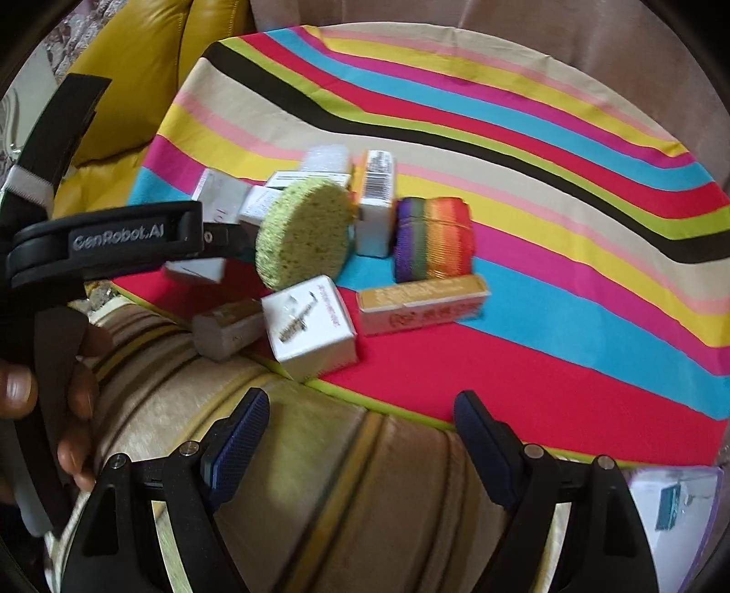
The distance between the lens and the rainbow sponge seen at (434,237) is 17.3 cm.
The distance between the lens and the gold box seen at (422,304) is 15.4 cm.
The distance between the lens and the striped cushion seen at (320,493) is 9.3 cm.
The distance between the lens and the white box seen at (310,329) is 13.7 cm.
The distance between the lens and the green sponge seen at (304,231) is 14.6 cm.
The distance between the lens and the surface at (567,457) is 12.9 cm.
